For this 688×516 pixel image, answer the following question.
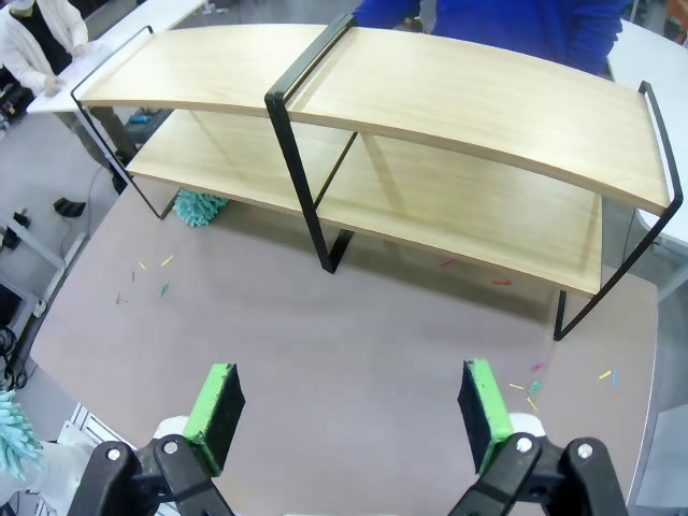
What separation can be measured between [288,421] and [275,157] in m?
0.41

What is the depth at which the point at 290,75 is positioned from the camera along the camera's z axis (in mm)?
379

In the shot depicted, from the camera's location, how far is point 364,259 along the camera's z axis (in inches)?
26.30

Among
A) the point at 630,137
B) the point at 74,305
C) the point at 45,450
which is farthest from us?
the point at 74,305

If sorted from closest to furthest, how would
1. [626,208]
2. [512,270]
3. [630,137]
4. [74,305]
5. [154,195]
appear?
[630,137] < [512,270] < [74,305] < [154,195] < [626,208]

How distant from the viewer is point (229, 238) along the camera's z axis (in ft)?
2.39

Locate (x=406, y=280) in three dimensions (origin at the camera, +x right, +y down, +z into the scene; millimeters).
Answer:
(103, 24, 638)

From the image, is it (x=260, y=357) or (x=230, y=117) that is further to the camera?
(x=230, y=117)

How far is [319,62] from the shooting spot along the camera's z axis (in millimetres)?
407

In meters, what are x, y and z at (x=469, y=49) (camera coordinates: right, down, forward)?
(0.147, -0.255, 0.396)

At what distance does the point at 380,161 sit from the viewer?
562mm

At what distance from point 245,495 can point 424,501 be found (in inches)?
10.35

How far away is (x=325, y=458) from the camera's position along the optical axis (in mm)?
518

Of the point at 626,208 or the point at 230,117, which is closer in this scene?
the point at 230,117

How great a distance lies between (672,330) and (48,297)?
10.272ft

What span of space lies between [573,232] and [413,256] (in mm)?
276

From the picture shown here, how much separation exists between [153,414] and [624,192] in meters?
0.72

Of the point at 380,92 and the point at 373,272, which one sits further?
the point at 373,272

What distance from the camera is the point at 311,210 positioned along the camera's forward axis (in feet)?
1.68

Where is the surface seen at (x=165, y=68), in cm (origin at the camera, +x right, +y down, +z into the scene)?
(-26.1, -28.6, 47.2)

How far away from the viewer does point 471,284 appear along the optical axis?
0.62m

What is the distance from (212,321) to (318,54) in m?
0.47

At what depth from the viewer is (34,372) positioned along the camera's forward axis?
62.43 inches
